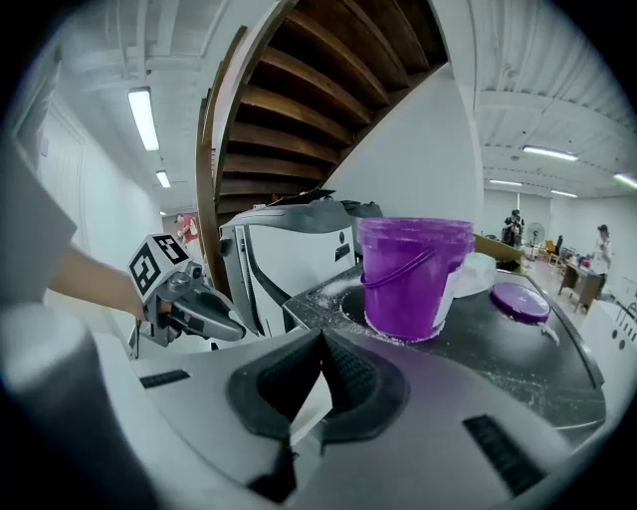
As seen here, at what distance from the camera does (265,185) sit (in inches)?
57.87

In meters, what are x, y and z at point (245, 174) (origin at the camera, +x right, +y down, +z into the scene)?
(-0.709, -0.748, 1.194)

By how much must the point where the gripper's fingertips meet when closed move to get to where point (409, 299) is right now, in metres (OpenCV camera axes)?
(0.114, 0.000, 0.059)

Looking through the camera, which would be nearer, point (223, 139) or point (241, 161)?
point (223, 139)

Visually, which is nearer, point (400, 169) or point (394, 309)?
point (394, 309)

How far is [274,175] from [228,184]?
460 mm

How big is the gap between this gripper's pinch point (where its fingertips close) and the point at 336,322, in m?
0.147

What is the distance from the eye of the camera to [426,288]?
0.152m

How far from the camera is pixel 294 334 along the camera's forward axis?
3.78 inches

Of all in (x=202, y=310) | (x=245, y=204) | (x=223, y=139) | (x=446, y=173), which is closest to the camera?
(x=202, y=310)

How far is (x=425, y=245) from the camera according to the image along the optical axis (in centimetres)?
13.5

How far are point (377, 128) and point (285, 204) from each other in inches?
53.79

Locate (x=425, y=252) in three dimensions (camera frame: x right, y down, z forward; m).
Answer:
(0.106, -0.004, 0.137)

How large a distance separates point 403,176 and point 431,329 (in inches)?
57.39

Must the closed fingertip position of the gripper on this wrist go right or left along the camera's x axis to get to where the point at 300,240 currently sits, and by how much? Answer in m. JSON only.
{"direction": "left", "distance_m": 0.070}

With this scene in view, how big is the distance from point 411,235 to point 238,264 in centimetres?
72.3

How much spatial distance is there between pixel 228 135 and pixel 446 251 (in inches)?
49.74

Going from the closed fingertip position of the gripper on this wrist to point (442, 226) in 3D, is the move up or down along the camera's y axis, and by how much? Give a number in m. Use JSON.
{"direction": "up", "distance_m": 0.083}

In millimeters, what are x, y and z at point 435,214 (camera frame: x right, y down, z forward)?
(1005, -369, 1126)

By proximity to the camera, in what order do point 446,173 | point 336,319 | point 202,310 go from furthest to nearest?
point 446,173 > point 336,319 > point 202,310

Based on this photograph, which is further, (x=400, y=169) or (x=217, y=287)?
(x=217, y=287)

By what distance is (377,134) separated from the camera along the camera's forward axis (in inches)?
47.55

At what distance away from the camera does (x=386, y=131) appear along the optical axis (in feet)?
3.759

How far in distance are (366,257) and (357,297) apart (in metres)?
0.138

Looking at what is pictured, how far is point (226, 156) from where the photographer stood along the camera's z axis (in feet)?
3.126

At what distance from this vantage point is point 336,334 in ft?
0.318

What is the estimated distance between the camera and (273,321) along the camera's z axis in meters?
0.619
